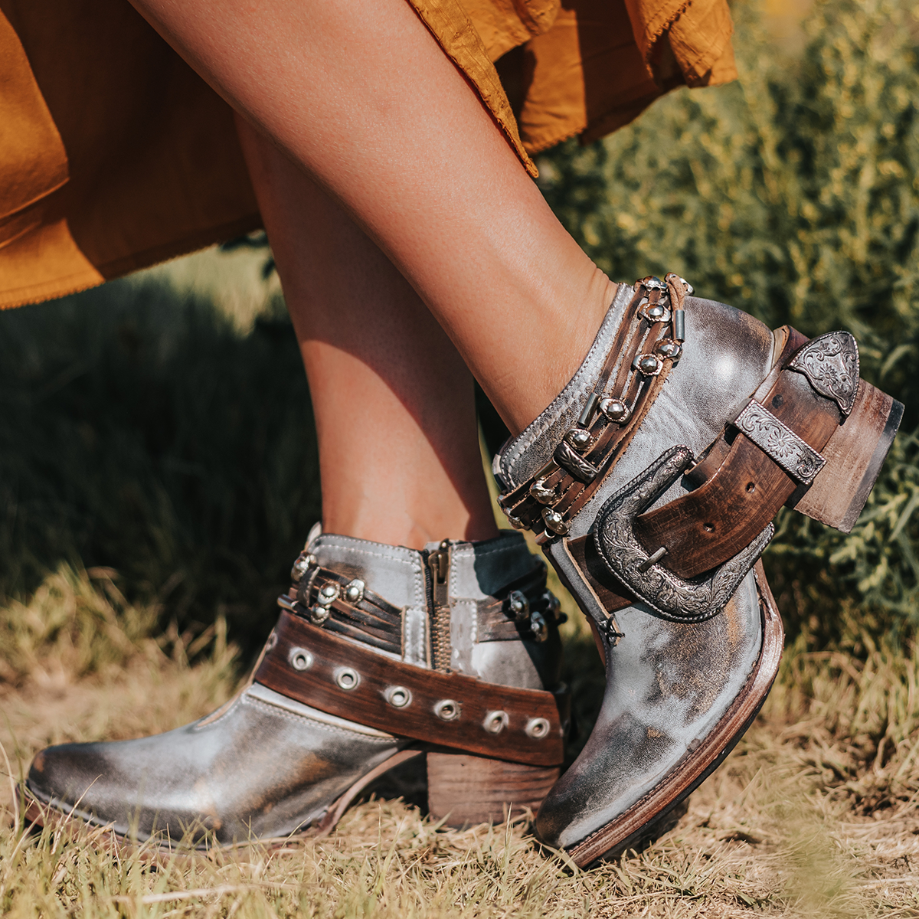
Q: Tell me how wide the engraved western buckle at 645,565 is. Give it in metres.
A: I'd estimate 0.069 m.
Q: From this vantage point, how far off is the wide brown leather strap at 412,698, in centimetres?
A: Around 61.5 cm.
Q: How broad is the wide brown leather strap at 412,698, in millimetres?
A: 34 mm
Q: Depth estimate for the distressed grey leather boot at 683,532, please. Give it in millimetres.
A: That's 557 mm.
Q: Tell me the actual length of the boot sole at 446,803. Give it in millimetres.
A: It measures roughly 260 mm.
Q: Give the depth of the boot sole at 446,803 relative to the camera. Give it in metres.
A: 0.638 m.
